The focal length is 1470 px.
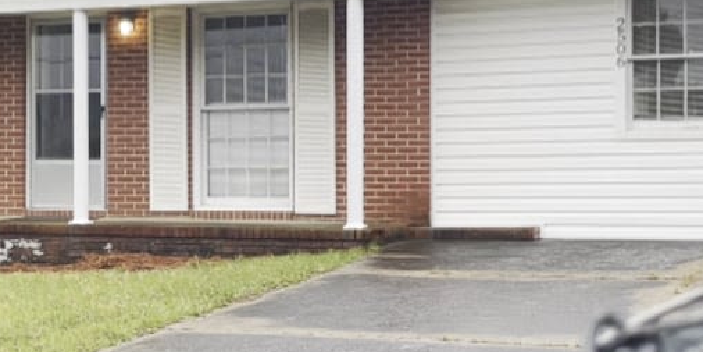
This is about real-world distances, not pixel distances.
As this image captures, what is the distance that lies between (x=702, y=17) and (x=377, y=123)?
324 centimetres

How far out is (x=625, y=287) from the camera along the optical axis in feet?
33.0

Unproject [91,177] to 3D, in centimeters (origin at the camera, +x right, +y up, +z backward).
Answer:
(-291, -2, -1625)

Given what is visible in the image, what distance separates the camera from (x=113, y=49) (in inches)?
633

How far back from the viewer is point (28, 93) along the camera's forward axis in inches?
645

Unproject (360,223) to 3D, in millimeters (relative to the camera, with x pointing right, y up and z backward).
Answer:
(77, -436, -13702)

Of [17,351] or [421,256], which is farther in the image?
[421,256]

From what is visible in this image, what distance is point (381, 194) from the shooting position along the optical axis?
48.5ft

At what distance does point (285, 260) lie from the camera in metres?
12.5

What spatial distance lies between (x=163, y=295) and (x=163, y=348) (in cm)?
223

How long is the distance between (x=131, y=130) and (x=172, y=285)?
5.54 metres

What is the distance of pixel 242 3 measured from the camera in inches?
610

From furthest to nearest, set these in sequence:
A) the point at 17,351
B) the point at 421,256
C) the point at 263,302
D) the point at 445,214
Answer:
the point at 445,214 > the point at 421,256 > the point at 263,302 > the point at 17,351

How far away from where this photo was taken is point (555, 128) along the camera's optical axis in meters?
14.4

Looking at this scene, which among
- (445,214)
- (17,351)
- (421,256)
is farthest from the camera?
(445,214)

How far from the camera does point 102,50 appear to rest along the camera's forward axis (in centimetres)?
1620

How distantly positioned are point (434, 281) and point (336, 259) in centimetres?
195

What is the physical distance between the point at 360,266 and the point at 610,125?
3.62 m

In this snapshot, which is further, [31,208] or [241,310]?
[31,208]

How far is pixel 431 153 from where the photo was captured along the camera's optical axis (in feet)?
48.3

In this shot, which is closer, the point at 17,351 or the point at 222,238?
the point at 17,351

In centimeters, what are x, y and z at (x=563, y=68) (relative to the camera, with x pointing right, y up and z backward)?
(201, 103, -1431)

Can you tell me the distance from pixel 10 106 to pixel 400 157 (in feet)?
15.4
